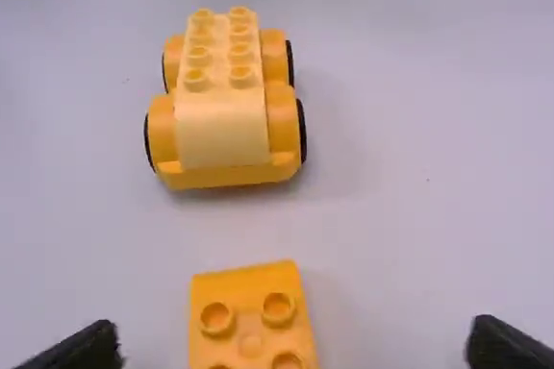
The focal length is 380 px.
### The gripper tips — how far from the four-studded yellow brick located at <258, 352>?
Close to 10 millimeters.

